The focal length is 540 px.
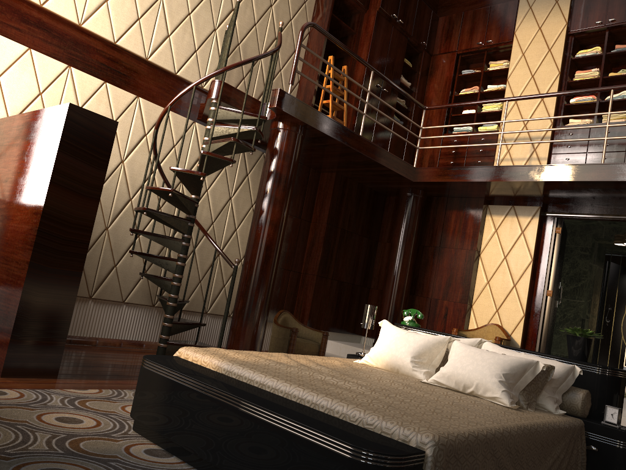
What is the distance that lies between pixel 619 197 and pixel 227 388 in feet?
14.9

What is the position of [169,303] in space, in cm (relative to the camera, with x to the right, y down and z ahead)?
(-116, 55, 440)

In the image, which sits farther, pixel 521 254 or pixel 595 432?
pixel 521 254

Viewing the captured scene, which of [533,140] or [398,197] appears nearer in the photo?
[533,140]

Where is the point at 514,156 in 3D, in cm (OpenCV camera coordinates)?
(227, -88, 612)

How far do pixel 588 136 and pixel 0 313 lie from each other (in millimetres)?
5556

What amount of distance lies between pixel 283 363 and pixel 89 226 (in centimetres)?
148

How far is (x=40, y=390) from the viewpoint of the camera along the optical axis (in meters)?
2.77

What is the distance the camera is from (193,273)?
522 centimetres

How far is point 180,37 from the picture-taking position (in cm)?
495

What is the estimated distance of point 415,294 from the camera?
6485 mm

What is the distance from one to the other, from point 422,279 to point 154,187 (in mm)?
3533

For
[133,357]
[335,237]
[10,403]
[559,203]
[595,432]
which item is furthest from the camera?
[335,237]

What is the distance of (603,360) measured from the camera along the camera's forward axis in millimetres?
6817

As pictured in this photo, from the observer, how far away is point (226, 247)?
5.50 m

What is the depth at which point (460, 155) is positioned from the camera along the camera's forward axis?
6.66m

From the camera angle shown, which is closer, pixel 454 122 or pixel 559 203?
pixel 559 203

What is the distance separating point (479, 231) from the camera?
6.12m

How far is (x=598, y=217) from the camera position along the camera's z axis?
5.52 meters

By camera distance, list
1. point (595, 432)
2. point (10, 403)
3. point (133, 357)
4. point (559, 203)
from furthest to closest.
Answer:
point (559, 203) → point (133, 357) → point (595, 432) → point (10, 403)

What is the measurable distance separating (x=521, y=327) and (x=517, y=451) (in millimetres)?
3764

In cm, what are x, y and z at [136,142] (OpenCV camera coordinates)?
(-153, -80, 470)

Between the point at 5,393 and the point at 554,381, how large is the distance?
2.84 meters
